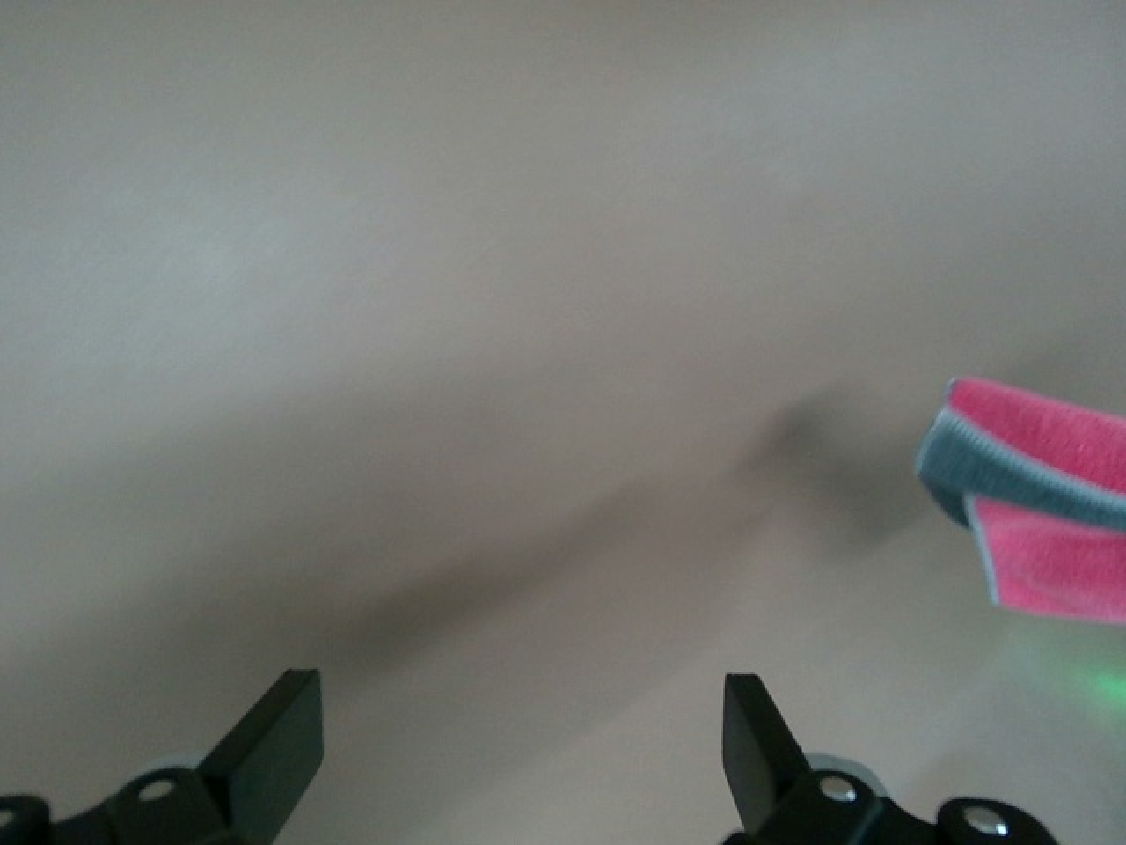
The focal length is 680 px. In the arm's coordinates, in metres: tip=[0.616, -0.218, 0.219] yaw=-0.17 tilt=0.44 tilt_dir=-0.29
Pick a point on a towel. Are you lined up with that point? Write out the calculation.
Towel: at (1026, 467)
Spot straight below the gripper: (372, 496)
Gap right in the picture ≈ 0.239 m
Gap up in the picture ≈ 0.026 m
Picture right, in the arm's axes = (cos(yaw), sin(yaw)) = (cos(-0.17), sin(-0.17)) = (0.986, -0.169)
Picture up, in the arm's axes = (-sin(yaw), cos(yaw)) = (0.169, 0.986)
Move = gap right × picture right + gap up × picture up = 0.239 × (0.986, -0.169) + 0.026 × (0.169, 0.986) = (0.240, -0.015) m
Target = tip + move = (0.616, -0.218) + (0.240, -0.015) = (0.856, -0.233) m
Distance to move = √(0.240² + (-0.015)²) = 0.240 m
Lined up (within 0.02 m)? 0.240 ≥ 0.02, so no
